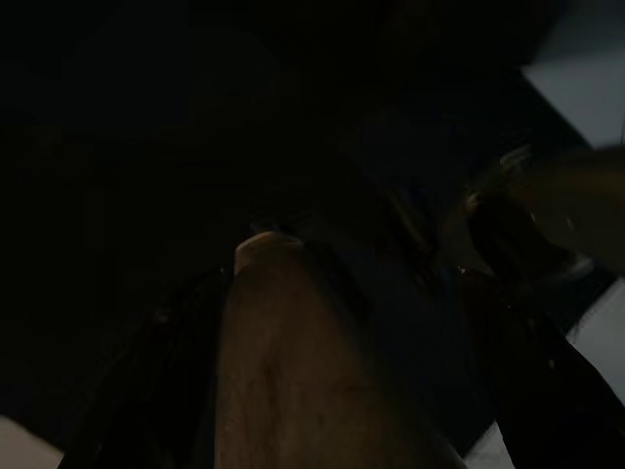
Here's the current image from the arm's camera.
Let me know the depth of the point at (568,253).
I'd say 248 mm.

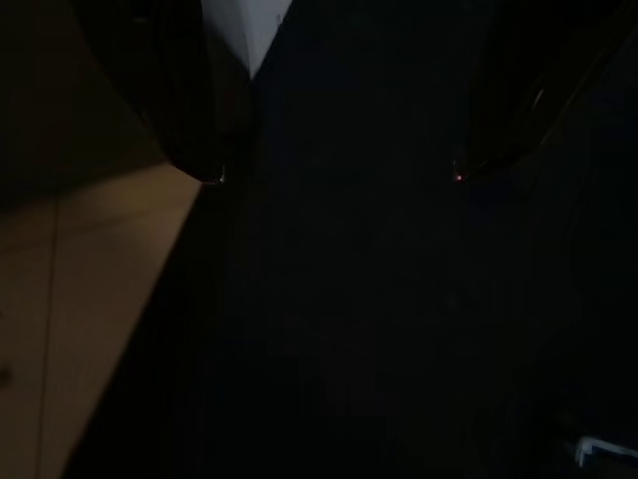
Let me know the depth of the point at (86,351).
I'd say 778 mm.

